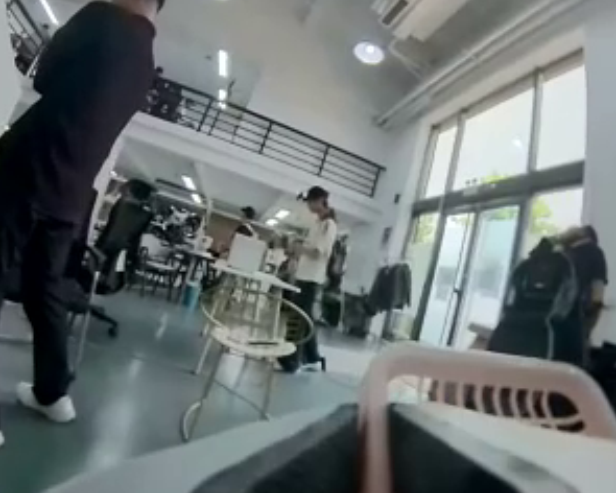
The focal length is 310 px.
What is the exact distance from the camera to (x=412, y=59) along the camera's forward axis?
16.357 feet

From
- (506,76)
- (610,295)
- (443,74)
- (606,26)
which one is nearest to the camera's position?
(610,295)

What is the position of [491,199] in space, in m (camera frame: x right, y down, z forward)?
(2.383, -0.629, 3.648)

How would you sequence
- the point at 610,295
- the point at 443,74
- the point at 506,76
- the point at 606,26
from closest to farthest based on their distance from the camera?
the point at 610,295 → the point at 606,26 → the point at 506,76 → the point at 443,74

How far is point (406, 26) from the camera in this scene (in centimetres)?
420.6

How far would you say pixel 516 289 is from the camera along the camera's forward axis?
1228 millimetres

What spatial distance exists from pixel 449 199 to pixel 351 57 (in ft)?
13.14

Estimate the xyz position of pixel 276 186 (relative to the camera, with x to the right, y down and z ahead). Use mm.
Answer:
(-590, -1103, 5836)

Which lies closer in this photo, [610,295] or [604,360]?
[604,360]

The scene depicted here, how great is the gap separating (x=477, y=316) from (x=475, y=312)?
0.07 meters

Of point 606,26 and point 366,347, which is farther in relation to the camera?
point 366,347

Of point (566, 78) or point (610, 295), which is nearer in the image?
point (610, 295)

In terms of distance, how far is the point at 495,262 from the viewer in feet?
11.26

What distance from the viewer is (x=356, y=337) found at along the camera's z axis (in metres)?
5.05

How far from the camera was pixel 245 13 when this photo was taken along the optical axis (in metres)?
5.72

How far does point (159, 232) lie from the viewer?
17.682ft

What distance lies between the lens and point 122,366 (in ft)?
5.71

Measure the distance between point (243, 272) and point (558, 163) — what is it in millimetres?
3399

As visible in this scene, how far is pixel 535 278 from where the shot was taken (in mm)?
1155

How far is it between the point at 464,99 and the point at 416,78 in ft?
5.94

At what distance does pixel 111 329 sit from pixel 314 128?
522.1cm

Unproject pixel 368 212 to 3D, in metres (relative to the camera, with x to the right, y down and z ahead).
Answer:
(1.201, -0.696, 6.172)

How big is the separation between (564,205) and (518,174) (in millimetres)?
773
